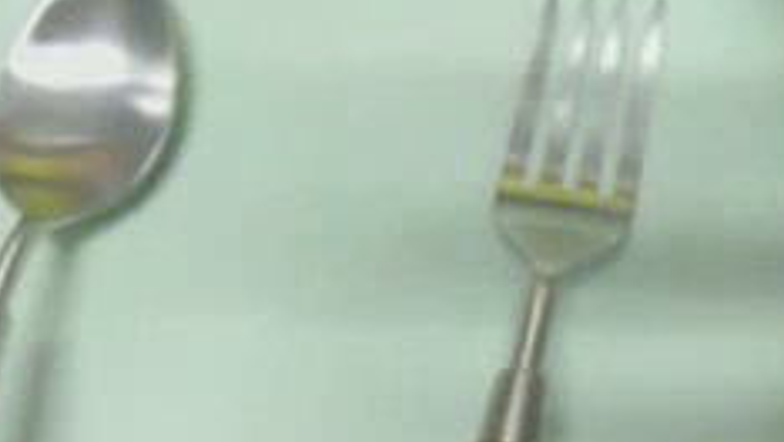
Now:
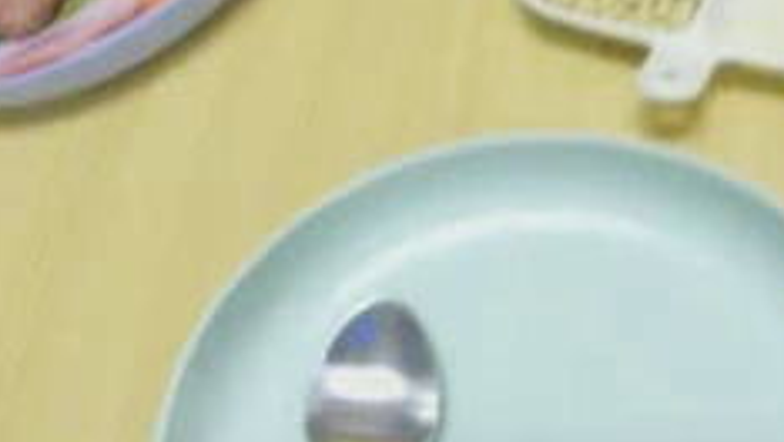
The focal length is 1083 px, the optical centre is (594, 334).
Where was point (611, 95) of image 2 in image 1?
out of view
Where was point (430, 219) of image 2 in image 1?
out of view
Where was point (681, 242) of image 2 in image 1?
out of view
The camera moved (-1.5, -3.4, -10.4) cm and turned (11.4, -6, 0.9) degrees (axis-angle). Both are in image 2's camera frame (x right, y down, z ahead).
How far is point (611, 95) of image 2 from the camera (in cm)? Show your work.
Same point in image 1: out of view, so can't triangulate
Depth by eye ~ 38.0 cm
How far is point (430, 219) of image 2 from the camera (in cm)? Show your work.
Same point in image 1: out of view, so can't triangulate
Depth by eye ~ 33.5 cm
